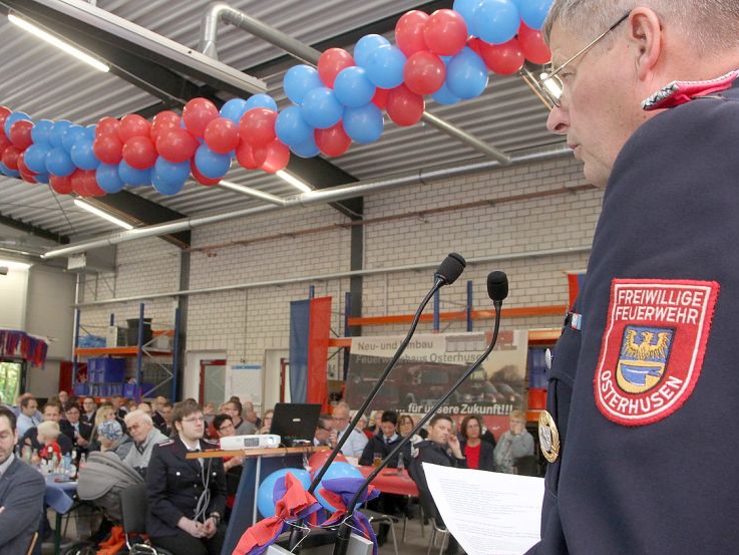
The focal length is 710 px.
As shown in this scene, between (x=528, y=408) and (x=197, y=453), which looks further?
(x=528, y=408)

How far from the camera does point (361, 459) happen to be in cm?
802

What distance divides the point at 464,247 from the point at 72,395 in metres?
10.7

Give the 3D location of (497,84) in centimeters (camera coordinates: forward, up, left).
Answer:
(963, 260, -173)

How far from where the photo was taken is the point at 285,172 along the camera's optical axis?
1152cm

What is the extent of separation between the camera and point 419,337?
1105cm

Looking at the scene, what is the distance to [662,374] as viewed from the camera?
48 centimetres

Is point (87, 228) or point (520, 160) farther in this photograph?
point (87, 228)

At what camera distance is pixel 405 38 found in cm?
411

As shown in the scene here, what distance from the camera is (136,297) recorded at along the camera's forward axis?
1764 centimetres

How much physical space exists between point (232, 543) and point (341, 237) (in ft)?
31.5

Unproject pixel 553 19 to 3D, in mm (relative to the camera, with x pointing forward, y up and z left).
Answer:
(827, 298, -213)

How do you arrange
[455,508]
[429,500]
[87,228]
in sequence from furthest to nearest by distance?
[87,228]
[429,500]
[455,508]

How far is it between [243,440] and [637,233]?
5084mm

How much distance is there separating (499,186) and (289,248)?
4.99 m

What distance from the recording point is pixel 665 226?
50 centimetres

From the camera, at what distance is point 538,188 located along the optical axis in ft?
38.6

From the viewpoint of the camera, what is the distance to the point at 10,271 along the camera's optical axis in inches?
731

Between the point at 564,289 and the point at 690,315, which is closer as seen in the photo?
the point at 690,315

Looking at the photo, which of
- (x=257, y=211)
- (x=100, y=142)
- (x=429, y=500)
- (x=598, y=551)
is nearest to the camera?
(x=598, y=551)

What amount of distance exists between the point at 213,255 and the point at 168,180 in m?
11.6

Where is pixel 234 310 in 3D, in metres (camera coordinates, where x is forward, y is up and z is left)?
(15.83, -0.74, 3.04)

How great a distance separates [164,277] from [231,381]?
150 inches
